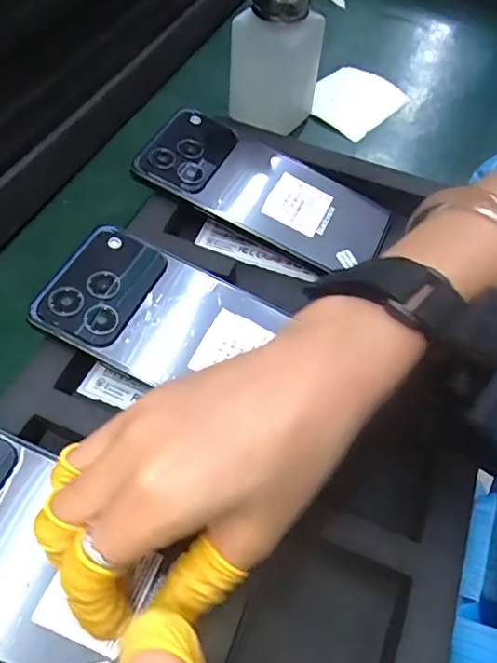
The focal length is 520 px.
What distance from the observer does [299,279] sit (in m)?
0.33

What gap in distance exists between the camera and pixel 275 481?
0.550 feet

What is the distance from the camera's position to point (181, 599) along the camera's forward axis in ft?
0.60

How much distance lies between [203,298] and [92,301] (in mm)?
58

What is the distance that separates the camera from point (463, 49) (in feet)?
1.71

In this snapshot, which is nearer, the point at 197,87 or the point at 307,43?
the point at 307,43

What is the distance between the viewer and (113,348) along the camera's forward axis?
10.17 inches

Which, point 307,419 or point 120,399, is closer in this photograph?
point 307,419

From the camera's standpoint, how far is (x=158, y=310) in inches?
10.84

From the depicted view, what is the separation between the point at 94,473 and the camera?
0.577 ft

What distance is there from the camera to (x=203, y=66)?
0.44 m

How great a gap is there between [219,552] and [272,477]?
0.120 ft

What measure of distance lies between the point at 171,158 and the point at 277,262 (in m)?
0.09

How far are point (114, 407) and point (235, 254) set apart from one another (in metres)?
0.12

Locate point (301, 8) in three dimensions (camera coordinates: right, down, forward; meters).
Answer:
(0.035, -0.214, 0.345)

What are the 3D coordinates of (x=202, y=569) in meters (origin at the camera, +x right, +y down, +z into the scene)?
(-0.016, 0.083, 0.181)

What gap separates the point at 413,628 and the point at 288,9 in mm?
360

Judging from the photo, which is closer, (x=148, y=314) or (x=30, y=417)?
(x=30, y=417)

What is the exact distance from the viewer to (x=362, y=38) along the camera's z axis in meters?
0.50

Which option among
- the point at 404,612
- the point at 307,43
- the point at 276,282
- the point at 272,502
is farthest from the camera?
the point at 307,43

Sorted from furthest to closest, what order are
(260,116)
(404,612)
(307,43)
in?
1. (260,116)
2. (307,43)
3. (404,612)

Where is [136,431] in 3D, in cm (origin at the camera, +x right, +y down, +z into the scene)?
(-3.8, 3.4, 17.8)

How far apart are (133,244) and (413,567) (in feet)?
0.69
